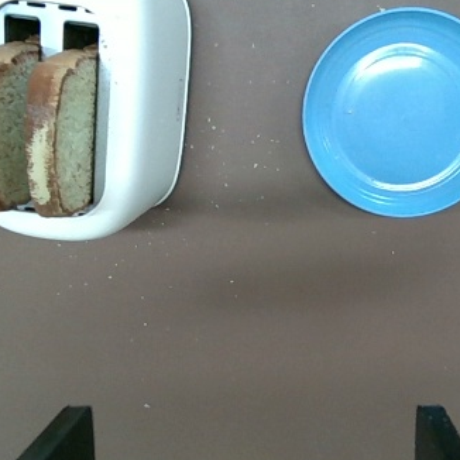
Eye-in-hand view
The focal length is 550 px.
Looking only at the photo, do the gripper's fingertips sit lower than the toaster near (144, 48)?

Yes.

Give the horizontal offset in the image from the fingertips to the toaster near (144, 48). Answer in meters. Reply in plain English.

Lining my fingers up with the toaster near (144, 48) takes a sideways move of 0.095 m to the left.

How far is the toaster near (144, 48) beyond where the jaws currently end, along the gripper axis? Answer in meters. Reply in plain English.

Counting only the direction the gripper points, the toaster near (144, 48) is ahead of the jaw tips by 0.239 m.

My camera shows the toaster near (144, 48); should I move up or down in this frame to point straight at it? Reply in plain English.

To aim directly at the toaster near (144, 48), the end effector must shift, in its own camera frame, up.

